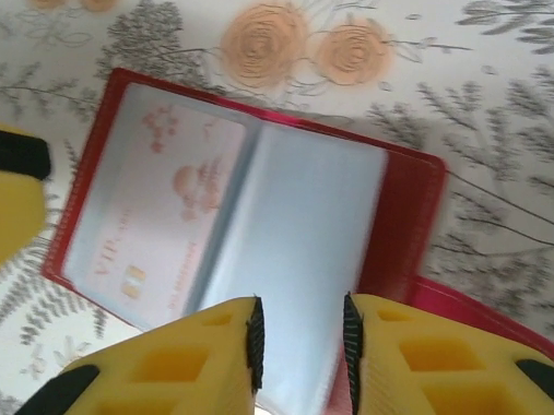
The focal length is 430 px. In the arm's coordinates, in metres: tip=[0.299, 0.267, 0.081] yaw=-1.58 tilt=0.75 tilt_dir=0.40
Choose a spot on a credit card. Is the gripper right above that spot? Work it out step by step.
Credit card: at (160, 208)
Spot straight below the gripper: (366, 291)
Error right in the picture ≈ -0.083 m
Error up in the picture ≈ 0.033 m
Picture right, in the arm's axes = (cos(yaw), sin(yaw)) = (cos(-1.58), sin(-1.58)) = (-0.009, -1.000)
Picture up, in the arm's axes = (-sin(yaw), cos(yaw)) = (1.000, -0.009)
Move = error right × picture right + error up × picture up = -0.083 × (-0.009, -1.000) + 0.033 × (1.000, -0.009) = (0.034, 0.083) m
Target = tip + move = (0.299, 0.267) + (0.034, 0.083) = (0.333, 0.350) m
Distance to move = √(0.034² + 0.083²) = 0.090 m
Lined up (within 0.02 m)? 0.090 ≥ 0.02, so no
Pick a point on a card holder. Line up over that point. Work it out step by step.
Card holder: at (405, 220)
Spot straight below the gripper: (366, 291)
Error right in the picture ≈ 0.016 m
Error up in the picture ≈ 0.024 m
Picture right, in the arm's axes = (cos(yaw), sin(yaw)) = (cos(-1.58), sin(-1.58)) = (-0.009, -1.000)
Picture up, in the arm's axes = (-sin(yaw), cos(yaw)) = (1.000, -0.009)
Move = error right × picture right + error up × picture up = 0.016 × (-0.009, -1.000) + 0.024 × (1.000, -0.009) = (0.024, -0.016) m
Target = tip + move = (0.299, 0.267) + (0.024, -0.016) = (0.323, 0.251) m
Distance to move = √(0.024² + (-0.016)²) = 0.029 m
Lined up already (within 0.02 m)? 0.029 ≥ 0.02, so no
